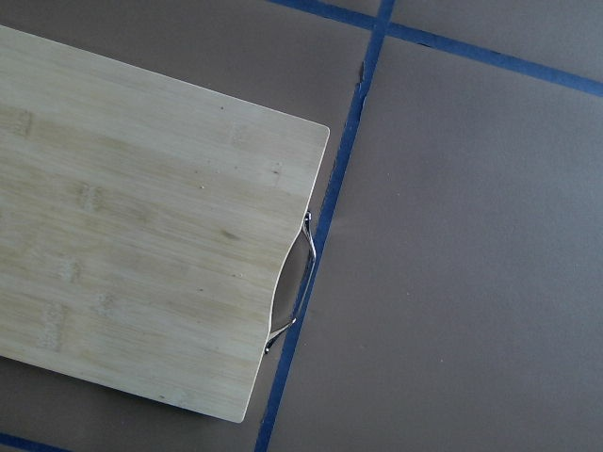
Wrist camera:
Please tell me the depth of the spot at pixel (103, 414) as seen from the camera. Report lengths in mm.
351 mm

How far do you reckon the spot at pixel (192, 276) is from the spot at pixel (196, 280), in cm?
0.4 cm

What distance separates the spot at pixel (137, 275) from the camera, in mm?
331 mm

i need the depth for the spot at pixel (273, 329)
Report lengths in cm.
34.7 cm

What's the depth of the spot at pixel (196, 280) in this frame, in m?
0.331 m

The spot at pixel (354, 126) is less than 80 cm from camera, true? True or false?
True

